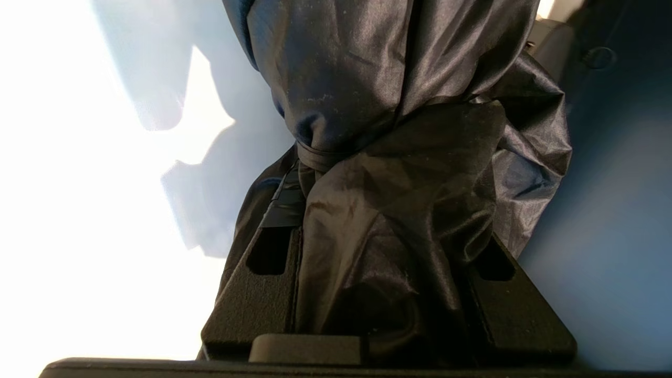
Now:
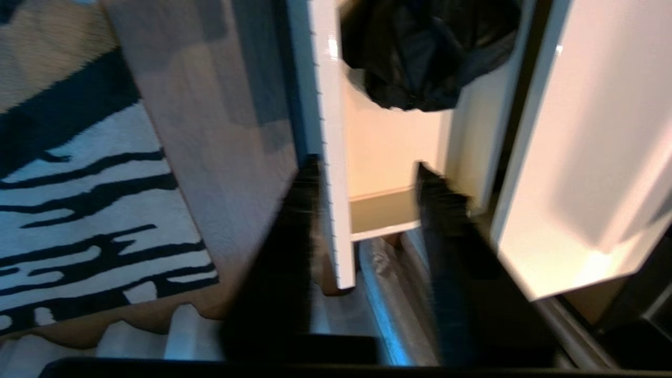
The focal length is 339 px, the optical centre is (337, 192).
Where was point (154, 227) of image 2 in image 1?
out of view
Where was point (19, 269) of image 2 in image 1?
out of view
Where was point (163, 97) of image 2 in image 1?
out of view
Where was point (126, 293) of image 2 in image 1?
out of view
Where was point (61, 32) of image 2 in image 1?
out of view
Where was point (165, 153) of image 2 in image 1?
out of view
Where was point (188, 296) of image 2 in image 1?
out of view
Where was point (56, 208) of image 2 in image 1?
out of view
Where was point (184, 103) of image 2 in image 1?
out of view
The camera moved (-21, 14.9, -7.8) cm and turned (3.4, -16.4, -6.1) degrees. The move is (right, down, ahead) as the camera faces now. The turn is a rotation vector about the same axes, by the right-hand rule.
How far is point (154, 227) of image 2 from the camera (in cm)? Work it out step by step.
Match in image 1: out of view, so can't triangulate
Depth ≈ 74.4 cm
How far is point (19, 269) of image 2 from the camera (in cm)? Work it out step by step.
Match in image 1: out of view, so can't triangulate
Depth ≈ 71.3 cm
